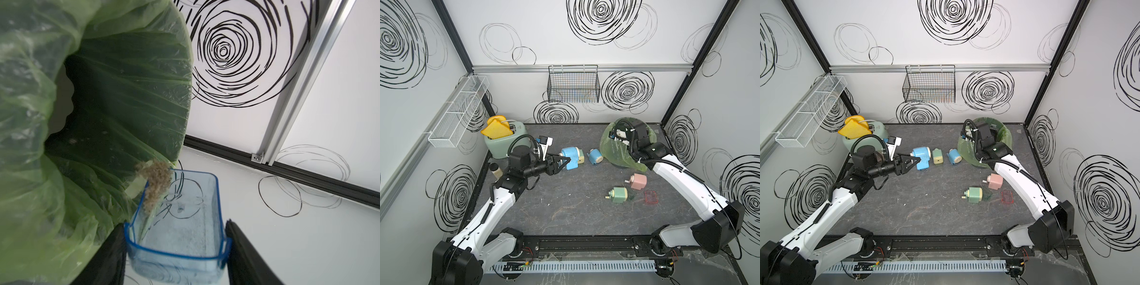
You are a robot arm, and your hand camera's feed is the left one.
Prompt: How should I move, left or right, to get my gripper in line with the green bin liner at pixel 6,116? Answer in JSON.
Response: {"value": "left"}

